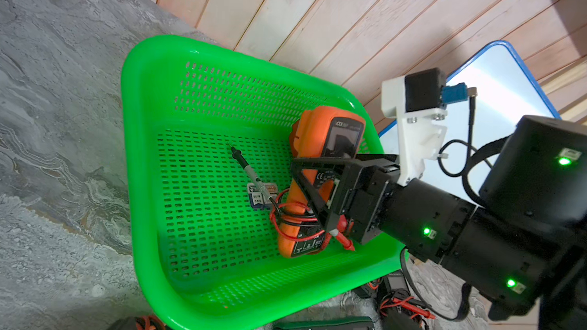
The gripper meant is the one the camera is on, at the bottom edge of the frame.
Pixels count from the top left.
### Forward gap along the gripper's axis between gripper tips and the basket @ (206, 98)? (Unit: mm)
266 millimetres.

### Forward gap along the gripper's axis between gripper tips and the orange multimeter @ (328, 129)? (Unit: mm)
229 millimetres.

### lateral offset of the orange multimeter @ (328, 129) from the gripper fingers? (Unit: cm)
Right 7.7 centimetres.

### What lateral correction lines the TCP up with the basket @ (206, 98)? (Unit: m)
Left 0.067 metres.

